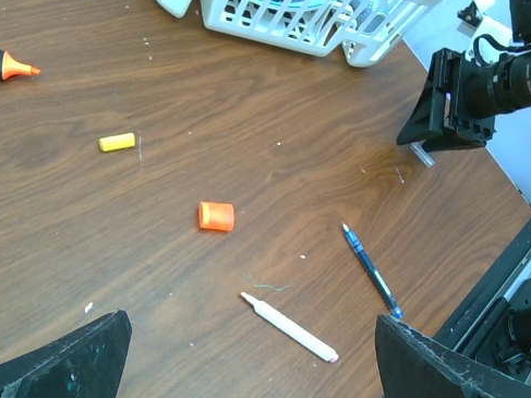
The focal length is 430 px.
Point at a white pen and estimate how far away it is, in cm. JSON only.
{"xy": [309, 341], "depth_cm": 40.7}
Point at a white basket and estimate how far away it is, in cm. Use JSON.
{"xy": [312, 21], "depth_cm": 51.1}
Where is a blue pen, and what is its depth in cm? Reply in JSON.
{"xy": [372, 272], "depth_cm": 47.4}
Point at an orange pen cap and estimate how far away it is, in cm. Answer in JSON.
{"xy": [217, 216], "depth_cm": 40.3}
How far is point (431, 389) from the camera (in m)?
0.097
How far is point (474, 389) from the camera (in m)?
0.082
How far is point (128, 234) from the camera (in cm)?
37.3
